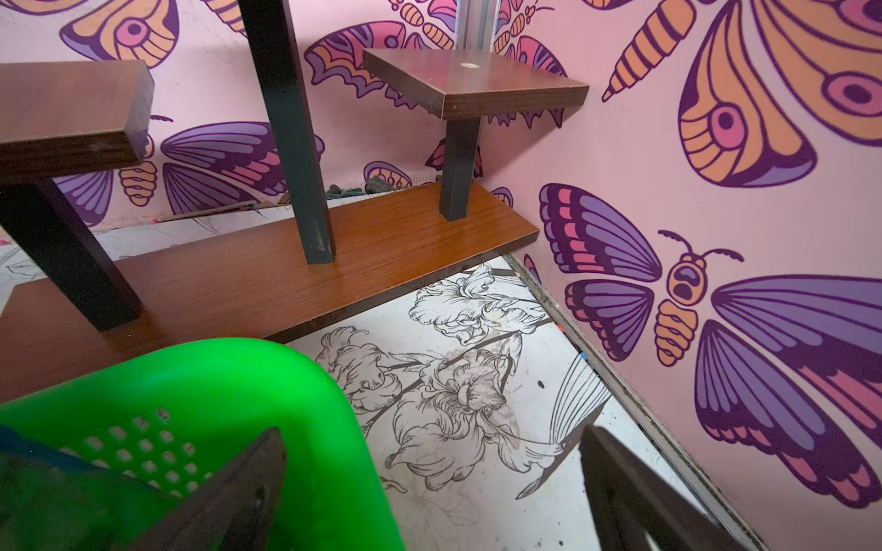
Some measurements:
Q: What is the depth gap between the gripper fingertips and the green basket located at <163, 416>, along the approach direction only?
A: 0.029 metres.
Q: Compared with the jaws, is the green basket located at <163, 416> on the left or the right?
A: For the green basket located at <163, 416>, it's left.
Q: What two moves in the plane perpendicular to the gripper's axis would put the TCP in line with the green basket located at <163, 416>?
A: You'd move 0.116 metres left and 0.023 metres down.
